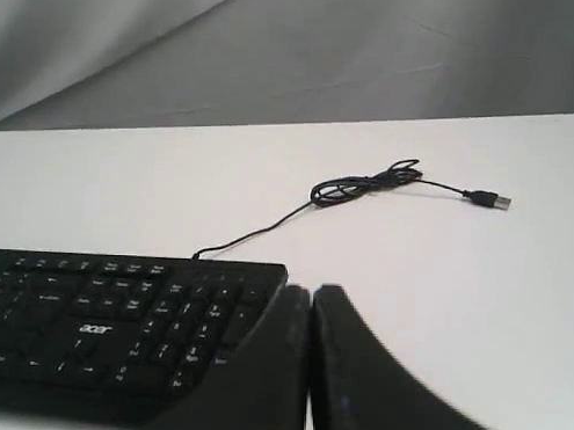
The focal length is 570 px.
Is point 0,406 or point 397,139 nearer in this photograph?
point 0,406

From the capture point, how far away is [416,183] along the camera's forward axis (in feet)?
1.725

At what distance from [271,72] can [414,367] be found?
0.843m

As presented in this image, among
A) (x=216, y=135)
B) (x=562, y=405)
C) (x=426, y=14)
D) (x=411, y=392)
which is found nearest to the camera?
(x=411, y=392)

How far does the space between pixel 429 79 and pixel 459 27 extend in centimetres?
10.1

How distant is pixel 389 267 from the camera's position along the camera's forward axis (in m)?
0.422

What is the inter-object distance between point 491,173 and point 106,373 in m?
0.375

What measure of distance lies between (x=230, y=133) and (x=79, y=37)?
622 millimetres

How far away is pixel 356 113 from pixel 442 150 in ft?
1.709

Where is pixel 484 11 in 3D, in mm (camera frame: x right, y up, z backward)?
(333, 345, -952)

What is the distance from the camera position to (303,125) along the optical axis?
68.2cm

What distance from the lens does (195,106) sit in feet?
3.830

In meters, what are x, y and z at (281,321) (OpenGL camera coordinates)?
(-0.001, -0.018, -0.098)

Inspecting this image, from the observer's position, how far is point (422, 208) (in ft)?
1.601

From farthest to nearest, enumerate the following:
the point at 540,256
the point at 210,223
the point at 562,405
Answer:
the point at 210,223 → the point at 540,256 → the point at 562,405

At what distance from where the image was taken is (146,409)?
31.1 cm

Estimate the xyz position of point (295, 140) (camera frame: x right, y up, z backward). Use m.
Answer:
(0.009, 0.084, -0.643)

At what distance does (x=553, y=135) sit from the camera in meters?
0.580

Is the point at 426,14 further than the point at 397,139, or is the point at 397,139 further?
the point at 426,14

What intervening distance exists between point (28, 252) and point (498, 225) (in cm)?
36.7

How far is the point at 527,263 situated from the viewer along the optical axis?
407 millimetres

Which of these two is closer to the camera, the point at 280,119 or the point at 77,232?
the point at 77,232

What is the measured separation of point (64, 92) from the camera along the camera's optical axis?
1214 millimetres
